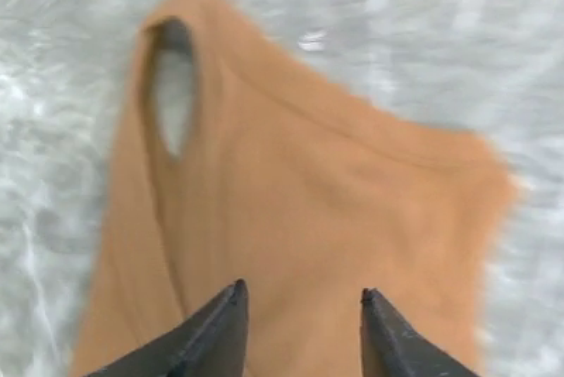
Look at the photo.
### how far is the cloth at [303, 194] away from the gripper tips
16.0 cm

